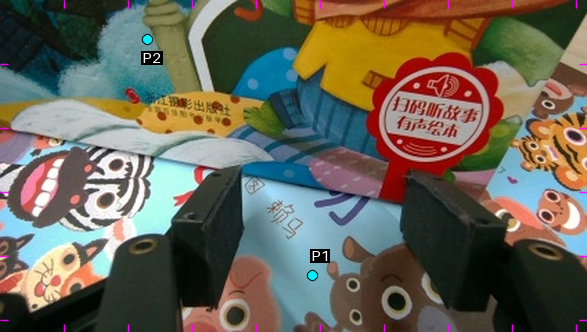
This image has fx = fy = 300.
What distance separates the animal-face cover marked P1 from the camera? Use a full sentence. The estimated depth of the animal-face cover marked P1 from the camera is 9.8 cm.
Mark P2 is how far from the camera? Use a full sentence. The estimated depth of mark P2 from the camera is 9.1 cm.
